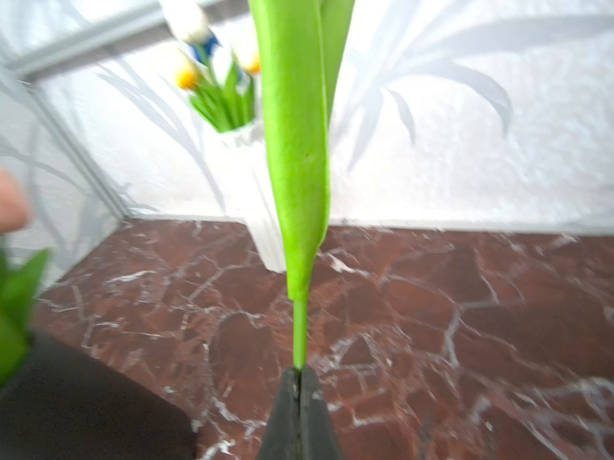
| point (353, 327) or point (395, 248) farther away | Point (395, 248). |
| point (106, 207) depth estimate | 31 inches. |
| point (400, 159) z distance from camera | 18 inches. |
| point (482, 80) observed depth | 14 inches. |
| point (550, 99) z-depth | 14 inches. |
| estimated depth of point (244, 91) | 12 inches. |
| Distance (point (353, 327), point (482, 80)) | 14 inches. |
